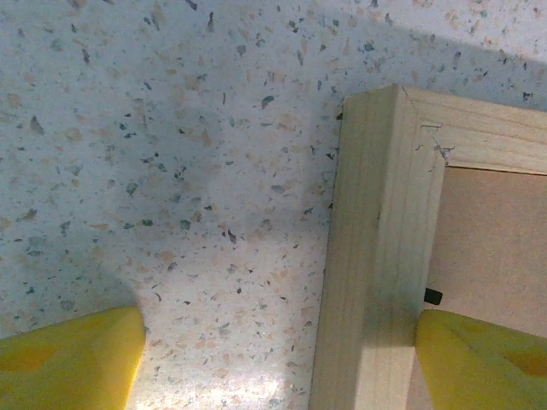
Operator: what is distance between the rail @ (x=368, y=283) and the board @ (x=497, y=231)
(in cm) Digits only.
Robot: 7.6
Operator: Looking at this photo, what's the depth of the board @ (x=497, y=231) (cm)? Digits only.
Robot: 12.9
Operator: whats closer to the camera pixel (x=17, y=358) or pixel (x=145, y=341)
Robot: pixel (x=17, y=358)
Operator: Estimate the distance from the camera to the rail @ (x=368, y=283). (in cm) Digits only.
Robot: 8.7
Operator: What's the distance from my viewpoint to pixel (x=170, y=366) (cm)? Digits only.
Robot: 9.9
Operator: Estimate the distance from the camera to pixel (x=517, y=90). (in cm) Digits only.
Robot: 12.2
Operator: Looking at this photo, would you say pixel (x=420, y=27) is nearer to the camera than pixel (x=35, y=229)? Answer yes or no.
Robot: No.
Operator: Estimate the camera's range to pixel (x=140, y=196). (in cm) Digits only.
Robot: 8.8
